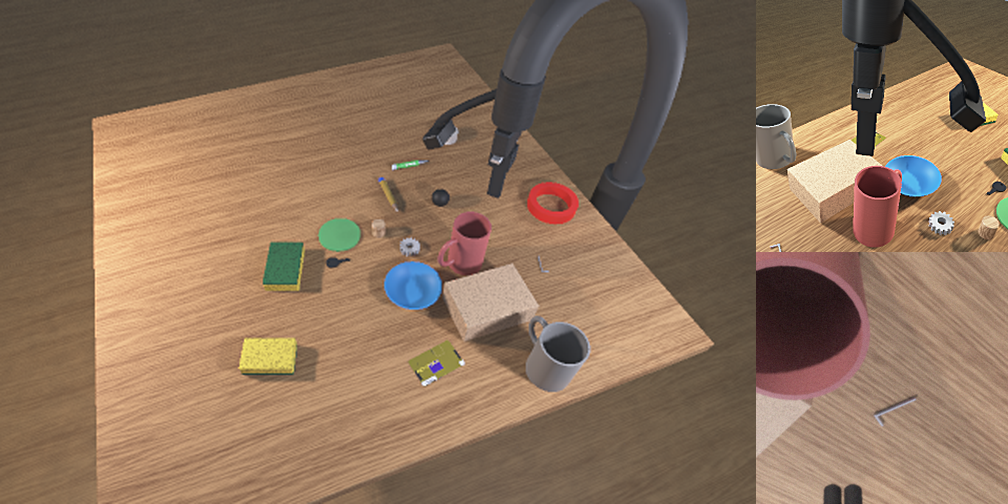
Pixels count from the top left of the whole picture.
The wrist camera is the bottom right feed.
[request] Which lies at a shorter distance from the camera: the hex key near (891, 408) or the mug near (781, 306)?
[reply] mug
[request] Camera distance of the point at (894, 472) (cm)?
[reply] 39.2
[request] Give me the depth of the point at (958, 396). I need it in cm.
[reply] 34.2
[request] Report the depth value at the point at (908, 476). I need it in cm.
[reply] 39.7
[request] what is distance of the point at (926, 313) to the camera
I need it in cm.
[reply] 29.2
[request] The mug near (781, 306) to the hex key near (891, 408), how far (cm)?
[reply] 13.6
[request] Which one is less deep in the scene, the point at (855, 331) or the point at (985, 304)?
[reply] point at (855, 331)
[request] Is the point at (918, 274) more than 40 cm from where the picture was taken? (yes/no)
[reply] no
